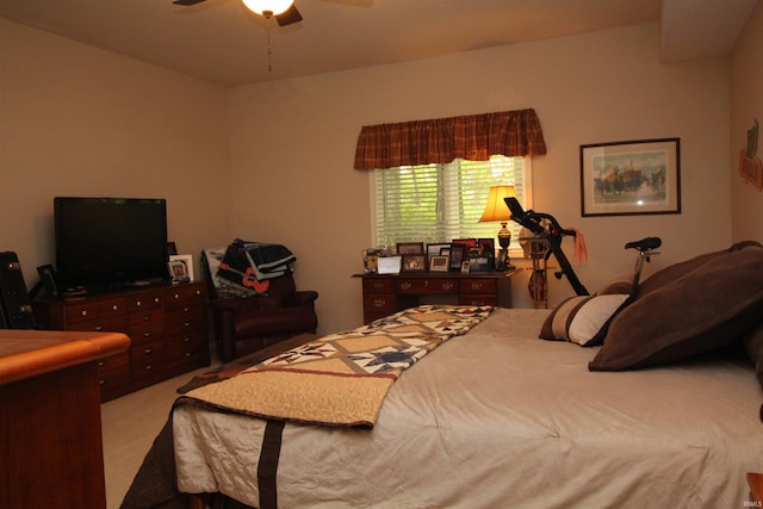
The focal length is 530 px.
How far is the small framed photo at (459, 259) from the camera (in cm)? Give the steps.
Edges: (458, 244), (457, 271)
Physical size ~ 24.4 cm
Size in the image = sqrt((458 - 457)**2 + (271 - 244)**2) = 27 px
Distance = focal length * physical size / size in the image = 530 * 24.4 / 27 = 479.0 cm
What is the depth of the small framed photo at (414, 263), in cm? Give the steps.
Edges: (402, 262), (426, 262)
Physical size ~ 22.3 cm
Size in the image = 426 - 402 = 24 px
Distance = focal length * physical size / size in the image = 530 * 22.3 / 24 = 492.5 cm
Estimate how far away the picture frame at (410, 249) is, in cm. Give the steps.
Edges: (395, 248), (424, 248)
Physical size ~ 27.7 cm
Size in the image = 424 - 395 = 29 px
Distance = focal length * physical size / size in the image = 530 * 27.7 / 29 = 506.2 cm
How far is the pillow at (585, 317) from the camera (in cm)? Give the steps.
Edges: (539, 336), (630, 296)
Physical size ~ 41.3 cm
Size in the image = sqrt((630 - 539)**2 + (336 - 296)**2) = 99 px
Distance = focal length * physical size / size in the image = 530 * 41.3 / 99 = 221.1 cm
